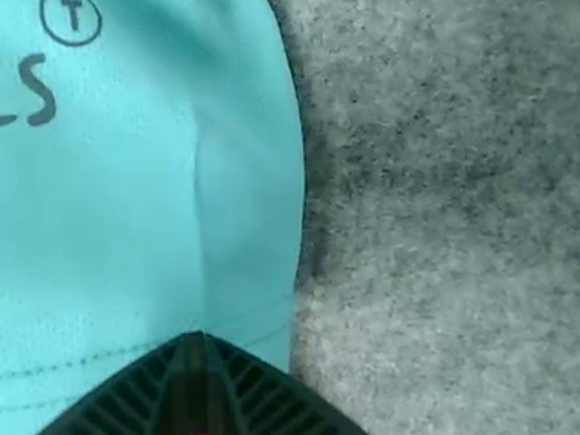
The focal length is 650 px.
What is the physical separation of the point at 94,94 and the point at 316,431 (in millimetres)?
71

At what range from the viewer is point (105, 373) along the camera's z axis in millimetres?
114

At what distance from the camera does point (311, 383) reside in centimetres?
18.6

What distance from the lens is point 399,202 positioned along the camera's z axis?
177mm

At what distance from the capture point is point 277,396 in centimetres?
10.6

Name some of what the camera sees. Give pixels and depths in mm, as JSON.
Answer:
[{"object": "teal shirt", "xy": [26, 212], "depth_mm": 110}]

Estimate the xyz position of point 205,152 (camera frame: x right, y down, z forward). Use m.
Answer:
(-0.017, -0.013, 0.131)

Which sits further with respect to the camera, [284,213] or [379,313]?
[379,313]

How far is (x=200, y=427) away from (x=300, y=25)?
106mm

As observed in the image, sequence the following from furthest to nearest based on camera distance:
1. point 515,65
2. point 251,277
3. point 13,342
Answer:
1. point 515,65
2. point 251,277
3. point 13,342

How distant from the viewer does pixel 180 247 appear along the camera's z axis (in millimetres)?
122

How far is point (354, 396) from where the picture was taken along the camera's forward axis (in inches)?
7.28

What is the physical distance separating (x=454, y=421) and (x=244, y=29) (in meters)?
0.119

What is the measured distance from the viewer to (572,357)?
0.180 metres

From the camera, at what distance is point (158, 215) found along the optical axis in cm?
12.1

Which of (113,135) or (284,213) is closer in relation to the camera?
(113,135)

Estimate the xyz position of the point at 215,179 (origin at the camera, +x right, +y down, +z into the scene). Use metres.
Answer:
(-0.015, -0.008, 0.132)

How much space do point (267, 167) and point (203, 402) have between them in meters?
0.056
